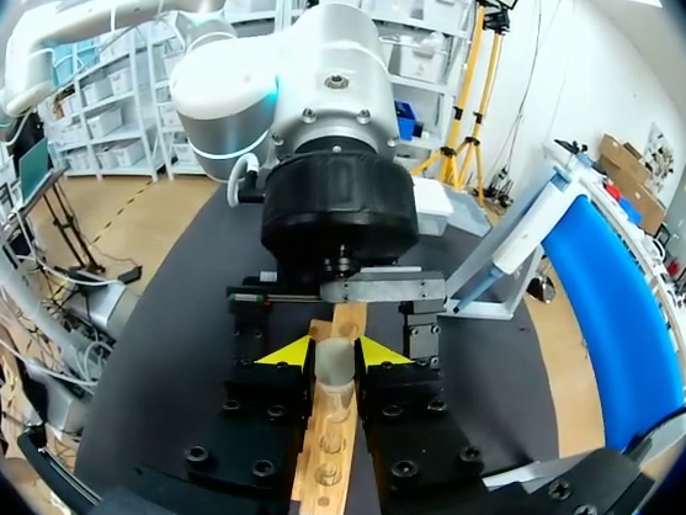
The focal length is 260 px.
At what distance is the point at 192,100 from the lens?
0.514 ft

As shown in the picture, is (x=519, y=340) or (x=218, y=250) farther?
(x=218, y=250)

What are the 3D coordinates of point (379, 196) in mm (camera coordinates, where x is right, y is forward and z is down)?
(13, 87, -21)

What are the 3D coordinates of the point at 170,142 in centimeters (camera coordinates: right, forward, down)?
(-165.2, 190.8, -108.5)

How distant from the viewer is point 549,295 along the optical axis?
1396 millimetres

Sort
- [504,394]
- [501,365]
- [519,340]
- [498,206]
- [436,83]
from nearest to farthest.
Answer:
1. [504,394]
2. [501,365]
3. [519,340]
4. [436,83]
5. [498,206]

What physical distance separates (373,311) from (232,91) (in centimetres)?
33.5

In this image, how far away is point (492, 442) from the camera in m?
0.235

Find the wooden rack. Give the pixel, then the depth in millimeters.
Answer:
(329, 451), 175 millimeters

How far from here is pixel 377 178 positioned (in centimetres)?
8.9

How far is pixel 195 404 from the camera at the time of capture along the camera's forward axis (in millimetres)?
250

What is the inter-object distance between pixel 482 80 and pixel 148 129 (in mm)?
3059

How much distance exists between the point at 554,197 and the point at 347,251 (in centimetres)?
20.4

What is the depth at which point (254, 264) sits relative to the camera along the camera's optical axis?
42.6 cm

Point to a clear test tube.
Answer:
(334,370)

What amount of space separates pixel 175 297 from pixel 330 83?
15.26 inches

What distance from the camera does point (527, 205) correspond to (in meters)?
0.230

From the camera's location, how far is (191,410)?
0.243 meters
